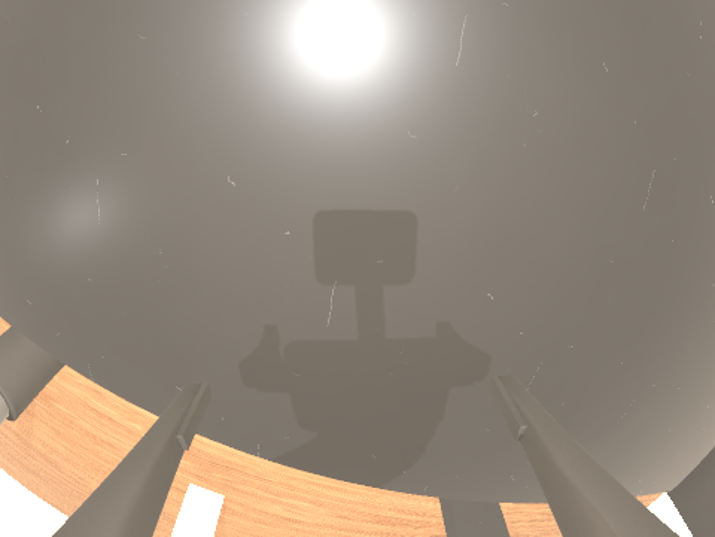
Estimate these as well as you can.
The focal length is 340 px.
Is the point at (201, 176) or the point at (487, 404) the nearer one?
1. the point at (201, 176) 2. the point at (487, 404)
1.
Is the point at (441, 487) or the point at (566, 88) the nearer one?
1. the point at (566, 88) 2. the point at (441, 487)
1.
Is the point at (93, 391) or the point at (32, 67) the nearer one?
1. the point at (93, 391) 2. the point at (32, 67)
2.
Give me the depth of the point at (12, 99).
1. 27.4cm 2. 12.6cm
2.
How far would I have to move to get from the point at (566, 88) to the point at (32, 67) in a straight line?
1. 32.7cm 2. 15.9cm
1.
